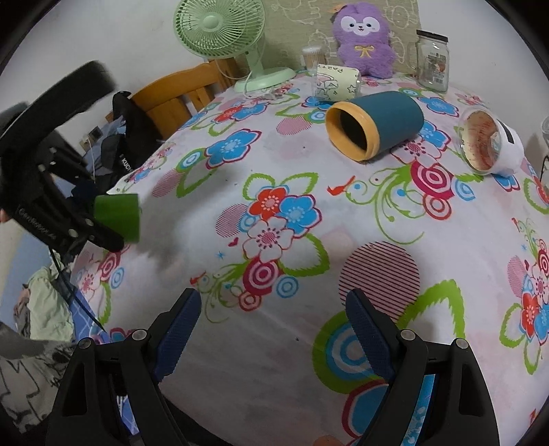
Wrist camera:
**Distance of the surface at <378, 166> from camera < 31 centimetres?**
yes

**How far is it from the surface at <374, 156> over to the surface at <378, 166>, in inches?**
0.6 inches

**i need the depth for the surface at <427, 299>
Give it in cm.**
10.7 centimetres

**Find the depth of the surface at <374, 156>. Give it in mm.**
191 millimetres

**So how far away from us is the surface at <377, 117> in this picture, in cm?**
15.1 centimetres

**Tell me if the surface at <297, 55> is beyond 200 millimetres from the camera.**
yes

